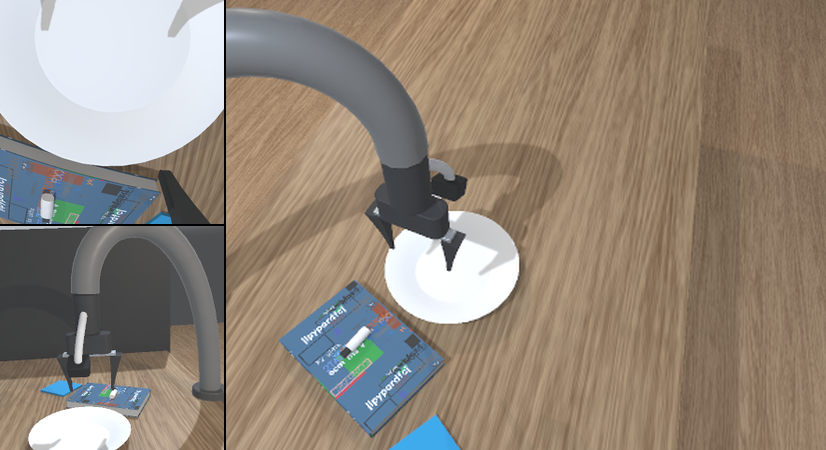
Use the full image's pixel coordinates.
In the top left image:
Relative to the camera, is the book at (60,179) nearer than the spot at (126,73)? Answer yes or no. No
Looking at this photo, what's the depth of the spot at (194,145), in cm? 19.2
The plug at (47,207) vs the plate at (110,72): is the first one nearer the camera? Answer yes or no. No
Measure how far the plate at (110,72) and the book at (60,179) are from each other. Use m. 0.107
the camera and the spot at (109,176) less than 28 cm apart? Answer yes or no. Yes
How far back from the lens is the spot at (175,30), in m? 0.136
